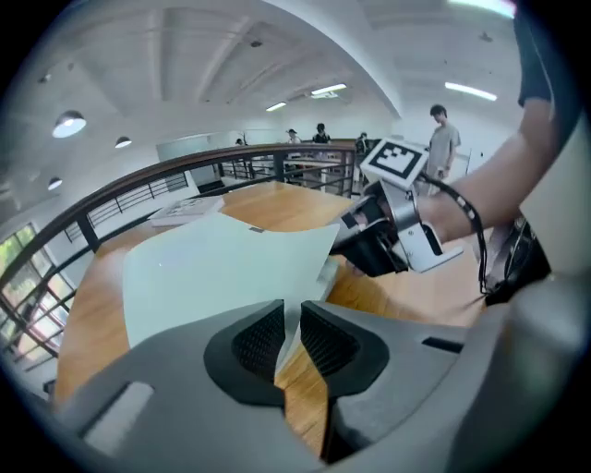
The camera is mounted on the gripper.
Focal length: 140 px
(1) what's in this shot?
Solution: A fisheye view past dark gripper jaws shows a pale, thin sheet over a wooden table, an arm wearing a device with a square black-and-white marker, and people in the background of a bright room with dark railings.
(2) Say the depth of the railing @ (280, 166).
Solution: 41.0 inches
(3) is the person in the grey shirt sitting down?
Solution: No, they're standing.
